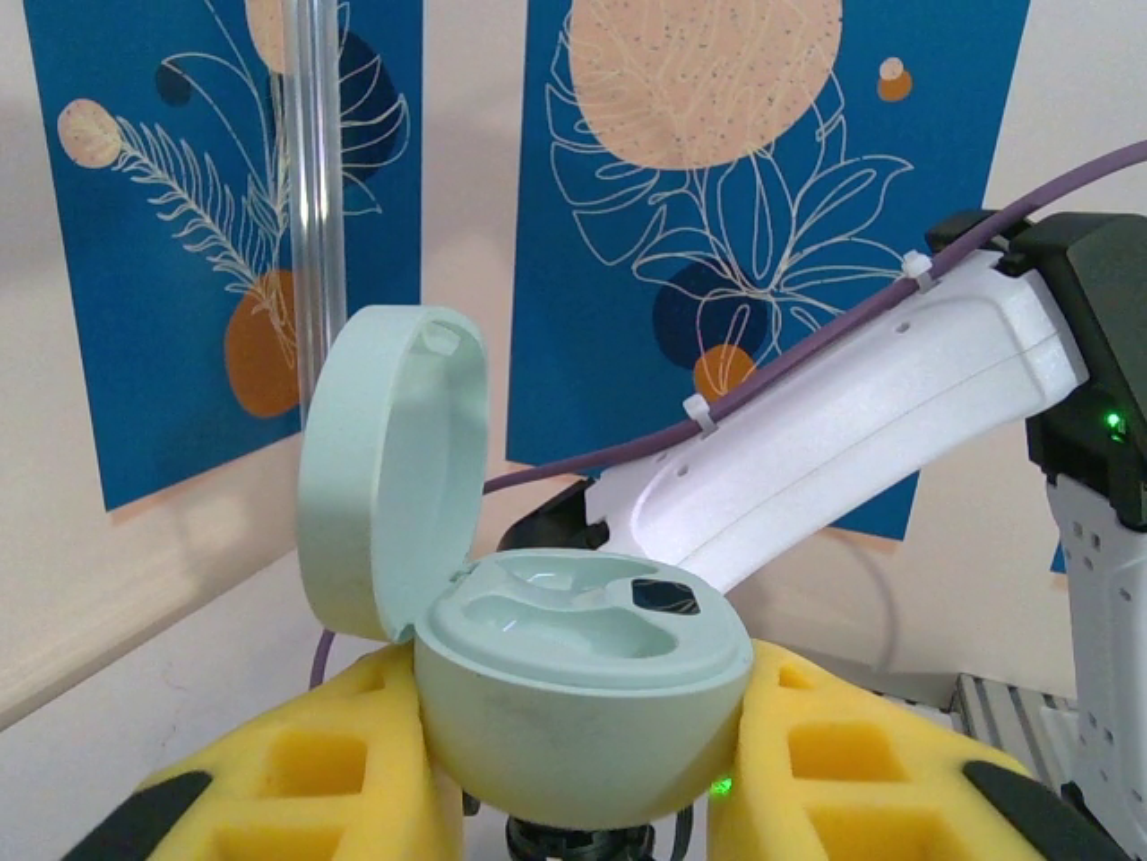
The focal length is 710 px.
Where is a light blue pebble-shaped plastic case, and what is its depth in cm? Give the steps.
Pixel: (583, 673)
Edges: (315, 393), (690, 798)
Apparent size = sqrt((690 - 315)^2 + (798 - 393)^2) = 552 px
Real size ≈ 5.6 cm
Depth = focal length * real size / apparent size = 710 * 5.6 / 552 = 7.2 cm
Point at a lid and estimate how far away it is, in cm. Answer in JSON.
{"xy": [413, 411], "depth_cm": 9.7}
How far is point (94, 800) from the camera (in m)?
0.479
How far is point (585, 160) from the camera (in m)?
0.680
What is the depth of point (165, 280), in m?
0.629
